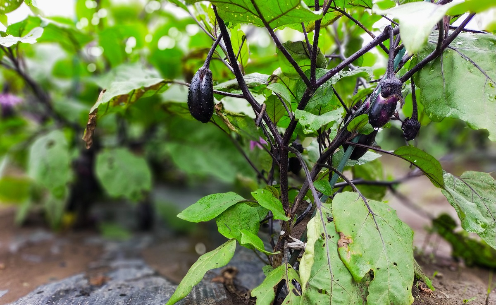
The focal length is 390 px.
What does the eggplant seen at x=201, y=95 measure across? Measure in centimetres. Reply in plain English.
It measures about 3.3cm.
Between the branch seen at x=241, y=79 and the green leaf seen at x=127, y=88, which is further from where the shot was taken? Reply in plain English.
The green leaf, by depth.
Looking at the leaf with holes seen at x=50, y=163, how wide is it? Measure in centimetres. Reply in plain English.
My estimate is 9.9cm.
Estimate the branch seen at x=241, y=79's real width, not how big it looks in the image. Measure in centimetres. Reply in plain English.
Maybe 0.8cm.
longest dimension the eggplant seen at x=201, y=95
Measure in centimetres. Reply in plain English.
Probably 6.9cm.
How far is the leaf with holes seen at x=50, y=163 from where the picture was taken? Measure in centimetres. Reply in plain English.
89.8cm.
